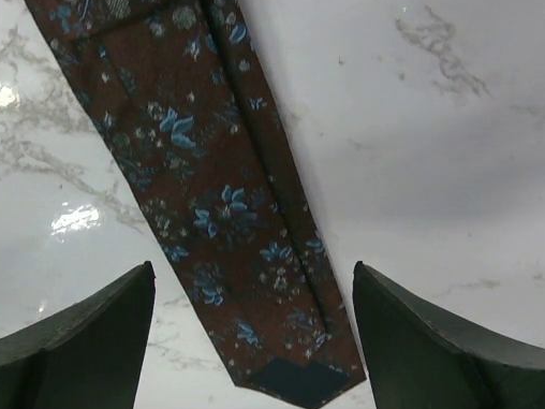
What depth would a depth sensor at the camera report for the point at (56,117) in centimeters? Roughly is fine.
The estimated depth of the point at (56,117) from the camera is 16 centimetres.
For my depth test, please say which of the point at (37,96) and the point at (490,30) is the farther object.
Out of the point at (37,96) and the point at (490,30), the one further from the camera is the point at (37,96).
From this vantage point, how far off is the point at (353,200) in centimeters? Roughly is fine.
As far as I can tell, the point at (353,200) is 17 centimetres from the camera.
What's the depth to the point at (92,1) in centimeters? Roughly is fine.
The point at (92,1) lies at roughly 12 centimetres from the camera.
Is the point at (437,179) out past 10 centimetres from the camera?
yes
